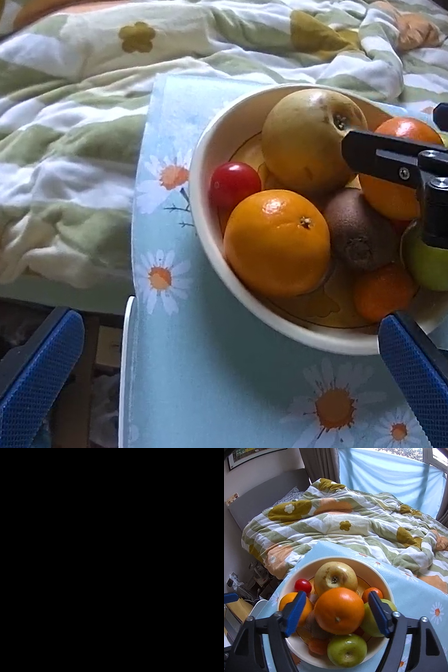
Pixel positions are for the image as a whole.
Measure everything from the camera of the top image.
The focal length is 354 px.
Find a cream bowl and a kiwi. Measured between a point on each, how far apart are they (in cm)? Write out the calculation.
Cream bowl: pixel (200, 157), depth: about 20.9 cm
Kiwi: pixel (359, 226), depth: about 18.3 cm
Offset in the image plane: about 9.6 cm
Depth offset = 20.9 - 18.3 = 2.6 cm
Total distance = sqrt(offset in the image plane^2 + depth offset^2) = sqrt(9.6^2 + 2.6^2) = 9.9 cm
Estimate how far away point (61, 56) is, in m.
0.515
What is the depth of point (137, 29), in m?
0.554
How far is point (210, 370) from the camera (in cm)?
18.2
